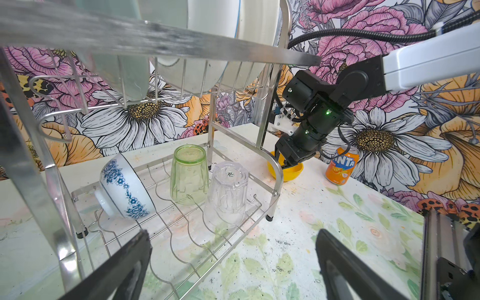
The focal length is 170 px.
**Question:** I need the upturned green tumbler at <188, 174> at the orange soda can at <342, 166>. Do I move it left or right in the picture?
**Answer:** Right.

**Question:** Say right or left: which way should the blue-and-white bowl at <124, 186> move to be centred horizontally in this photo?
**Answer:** Right.

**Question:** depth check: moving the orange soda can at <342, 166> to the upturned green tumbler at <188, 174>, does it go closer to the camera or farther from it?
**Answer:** Closer.

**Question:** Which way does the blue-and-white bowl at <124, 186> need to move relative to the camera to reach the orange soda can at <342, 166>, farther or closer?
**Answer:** Farther.

